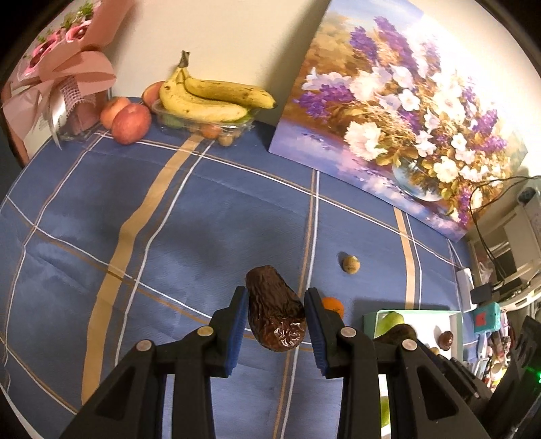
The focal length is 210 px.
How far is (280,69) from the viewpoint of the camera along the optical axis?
0.951 feet

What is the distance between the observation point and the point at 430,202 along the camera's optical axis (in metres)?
0.367

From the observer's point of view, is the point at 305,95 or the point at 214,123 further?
the point at 214,123

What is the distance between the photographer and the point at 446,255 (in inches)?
15.62

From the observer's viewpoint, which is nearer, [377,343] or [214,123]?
[377,343]

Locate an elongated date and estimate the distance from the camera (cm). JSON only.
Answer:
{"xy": [276, 309], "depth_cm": 11.0}

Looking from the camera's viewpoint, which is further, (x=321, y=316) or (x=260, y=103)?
(x=260, y=103)

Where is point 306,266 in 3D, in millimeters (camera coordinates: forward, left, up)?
(267, -44, -38)

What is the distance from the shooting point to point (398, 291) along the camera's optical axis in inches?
11.48

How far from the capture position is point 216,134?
0.316 m

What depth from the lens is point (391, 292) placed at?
0.943 feet

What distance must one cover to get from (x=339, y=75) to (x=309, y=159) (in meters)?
0.163

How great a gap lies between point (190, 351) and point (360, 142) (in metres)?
0.372

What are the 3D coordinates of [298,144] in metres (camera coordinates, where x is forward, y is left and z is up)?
(0.333, -0.044, 0.162)

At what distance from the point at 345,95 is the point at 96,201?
1.336 ft

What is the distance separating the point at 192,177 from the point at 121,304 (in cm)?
19.7

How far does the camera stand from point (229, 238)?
253 mm

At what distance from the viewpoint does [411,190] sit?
1.178 ft
